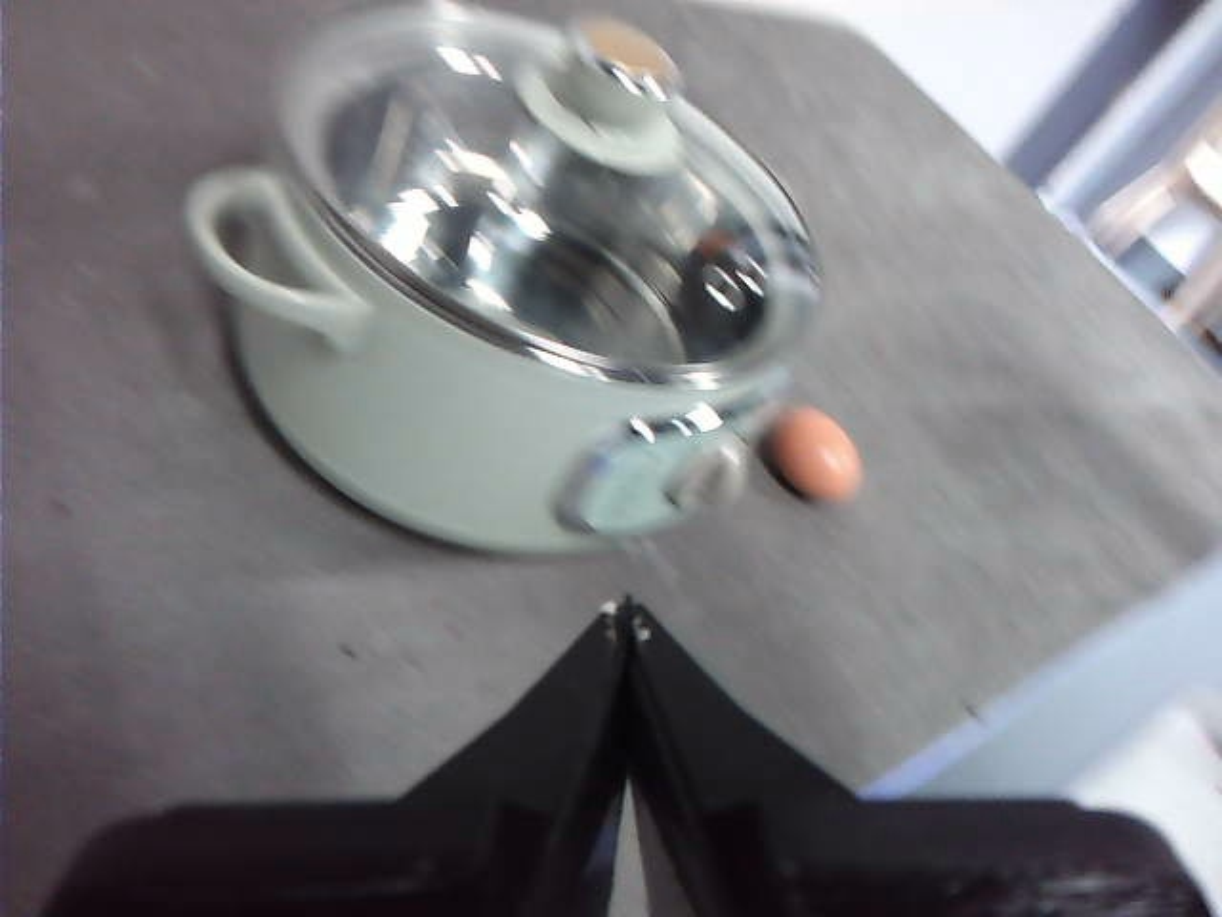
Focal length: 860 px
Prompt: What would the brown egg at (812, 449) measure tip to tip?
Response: About 6.2 centimetres.

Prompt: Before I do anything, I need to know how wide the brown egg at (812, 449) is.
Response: About 4.4 centimetres.

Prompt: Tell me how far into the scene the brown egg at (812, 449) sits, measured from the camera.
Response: About 49.4 centimetres.

